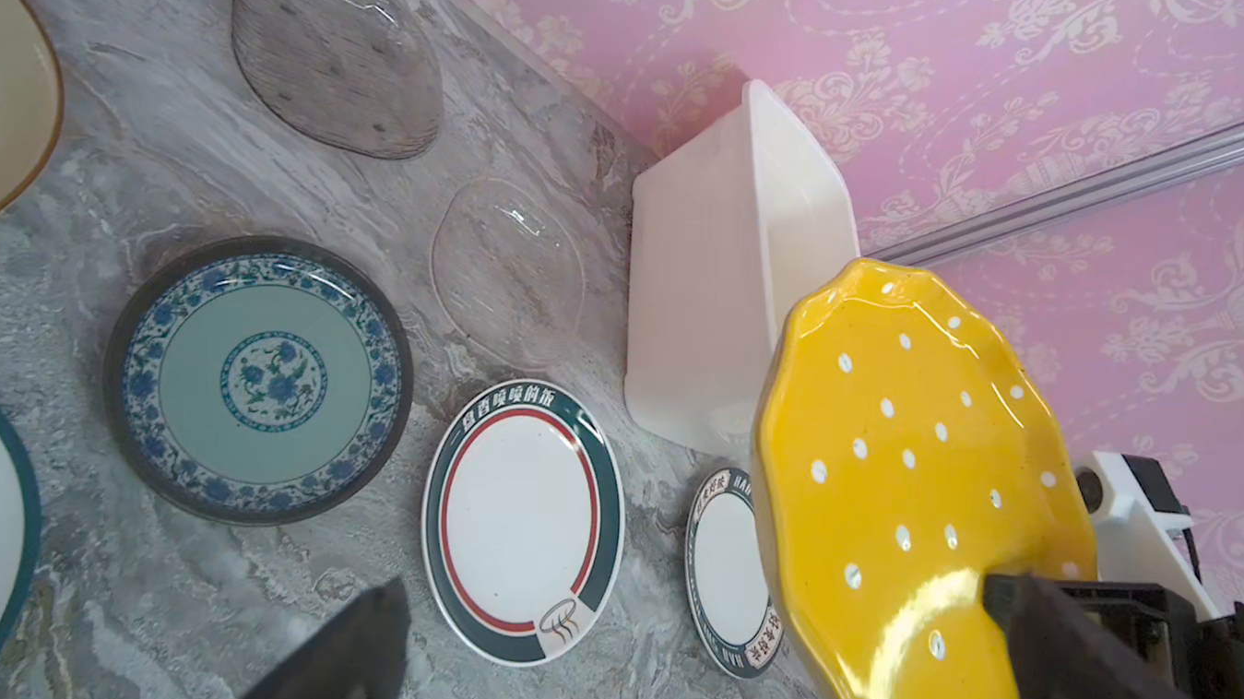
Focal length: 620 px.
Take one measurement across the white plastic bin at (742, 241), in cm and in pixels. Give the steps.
Actual span: about 35.5 cm
Opposite edges: (635, 422), (799, 120)
Span in pixels = sqrt((799 - 635)^2 + (422 - 120)^2) = 344 px
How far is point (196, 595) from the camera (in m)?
0.302
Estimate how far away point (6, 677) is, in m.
0.249
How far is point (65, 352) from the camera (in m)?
0.290
